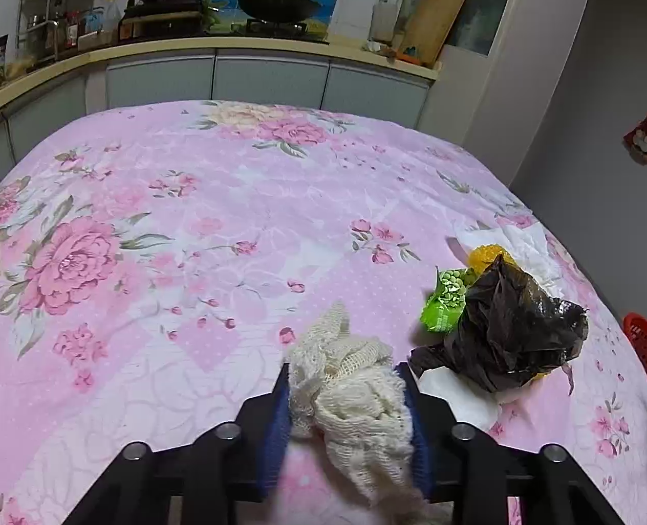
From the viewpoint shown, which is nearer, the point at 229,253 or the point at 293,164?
the point at 229,253

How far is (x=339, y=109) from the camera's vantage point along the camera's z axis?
3.251 ft

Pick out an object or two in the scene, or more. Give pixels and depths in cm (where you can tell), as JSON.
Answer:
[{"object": "yellow foam net", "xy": [486, 254]}, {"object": "cream mesh rag", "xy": [347, 391]}, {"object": "kitchen counter", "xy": [189, 45], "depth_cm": 71.9}, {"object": "crumpled black bag", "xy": [511, 335], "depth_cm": 8.5}, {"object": "pink floral table", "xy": [163, 243], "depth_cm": 17.7}, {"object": "green wrapper", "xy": [447, 299], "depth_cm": 15.6}]

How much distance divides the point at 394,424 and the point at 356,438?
0.49 inches

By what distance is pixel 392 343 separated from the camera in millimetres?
156

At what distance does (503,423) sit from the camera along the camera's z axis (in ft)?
0.419

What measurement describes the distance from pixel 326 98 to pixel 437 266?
0.929 meters

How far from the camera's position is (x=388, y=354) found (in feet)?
0.349

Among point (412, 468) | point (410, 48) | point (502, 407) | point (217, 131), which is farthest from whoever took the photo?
point (410, 48)

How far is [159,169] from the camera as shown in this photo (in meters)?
0.237

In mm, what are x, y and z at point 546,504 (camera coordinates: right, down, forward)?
(49, 52, 41)

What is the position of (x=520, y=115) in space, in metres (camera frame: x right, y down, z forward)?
(0.634, -0.510, 0.812)

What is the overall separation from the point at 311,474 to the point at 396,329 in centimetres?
8.9

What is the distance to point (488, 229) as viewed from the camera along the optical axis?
24.7 cm

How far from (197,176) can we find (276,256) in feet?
0.369

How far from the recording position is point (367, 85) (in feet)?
3.092

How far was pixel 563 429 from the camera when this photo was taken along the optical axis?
0.409ft

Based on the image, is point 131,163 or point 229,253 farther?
point 131,163
